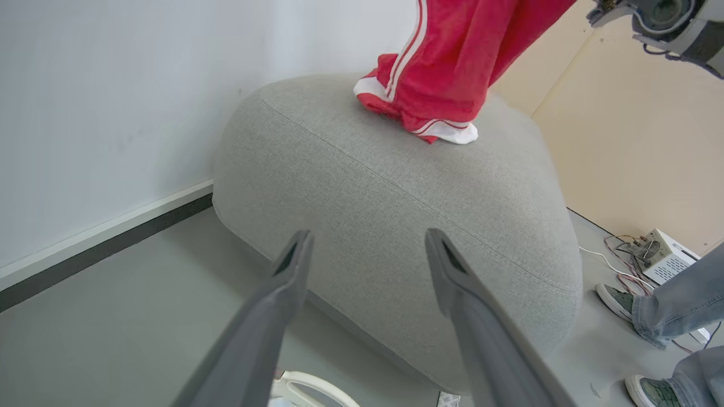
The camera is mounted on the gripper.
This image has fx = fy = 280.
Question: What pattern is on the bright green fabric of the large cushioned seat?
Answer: The seat's fabric is grey rather than bright green, and it looks plain apart from its seams.

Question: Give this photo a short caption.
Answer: Red garment over a grey cushioned seat

Question: Quick one: the small pale box seen at <659, 257> nearer the lens than the clothing seen at <447, 73>?
Answer: No

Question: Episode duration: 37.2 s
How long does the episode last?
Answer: 37.2 s

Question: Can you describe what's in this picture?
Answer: A red garment with white trim hangs down onto a big grey cushioned seat beside a pale wall, with gripper fingers in front and a person's jeans and shoes at the right.

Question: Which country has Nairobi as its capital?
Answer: Nairobi is the capital of Kenya.

